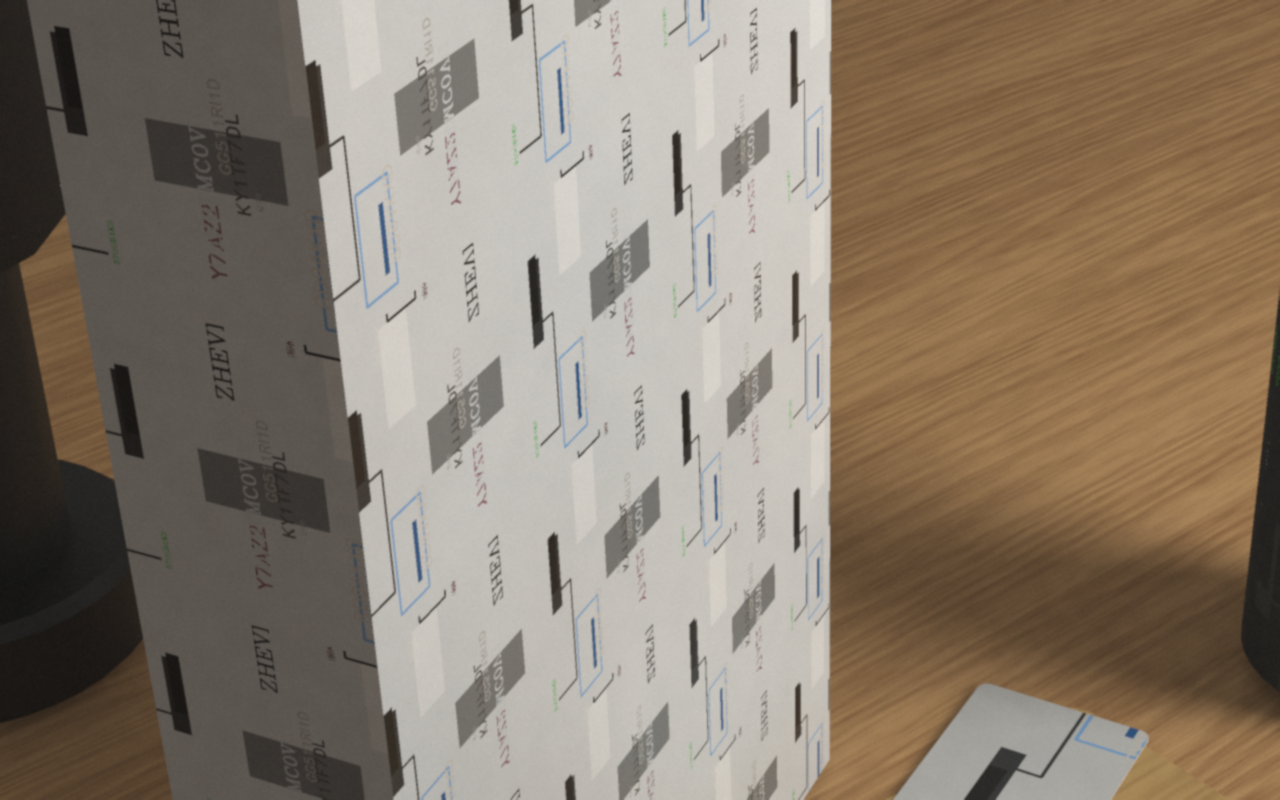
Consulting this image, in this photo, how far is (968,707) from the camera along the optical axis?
69.1 centimetres

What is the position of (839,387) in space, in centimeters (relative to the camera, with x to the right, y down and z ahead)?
(7.5, -0.5, 86.4)

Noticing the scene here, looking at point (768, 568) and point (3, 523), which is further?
point (3, 523)

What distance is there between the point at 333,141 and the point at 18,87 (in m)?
0.30

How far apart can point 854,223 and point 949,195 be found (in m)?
0.05

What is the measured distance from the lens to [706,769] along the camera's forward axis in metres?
0.58

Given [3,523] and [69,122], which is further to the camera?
[3,523]

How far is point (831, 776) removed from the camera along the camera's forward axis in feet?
2.20

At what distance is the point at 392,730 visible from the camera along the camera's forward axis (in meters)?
0.43

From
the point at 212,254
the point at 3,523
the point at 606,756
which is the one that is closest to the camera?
the point at 212,254

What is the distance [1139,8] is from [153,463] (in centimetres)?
87.4

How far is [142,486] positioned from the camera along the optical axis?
0.42 meters

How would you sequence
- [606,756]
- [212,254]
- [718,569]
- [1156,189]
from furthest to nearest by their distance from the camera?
[1156,189]
[718,569]
[606,756]
[212,254]

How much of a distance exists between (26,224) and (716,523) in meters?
0.23

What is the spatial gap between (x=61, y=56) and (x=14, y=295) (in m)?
0.32

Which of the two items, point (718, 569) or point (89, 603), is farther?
point (89, 603)

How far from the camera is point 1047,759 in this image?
0.67 m

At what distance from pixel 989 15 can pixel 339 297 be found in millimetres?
862

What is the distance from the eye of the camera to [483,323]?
0.43 meters

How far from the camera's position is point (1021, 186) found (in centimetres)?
101.0

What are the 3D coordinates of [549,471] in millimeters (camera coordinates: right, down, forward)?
(-18, 14, 465)

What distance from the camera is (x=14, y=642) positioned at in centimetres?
69.1

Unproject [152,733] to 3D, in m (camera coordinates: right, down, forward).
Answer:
(-0.148, 0.101, 0.699)
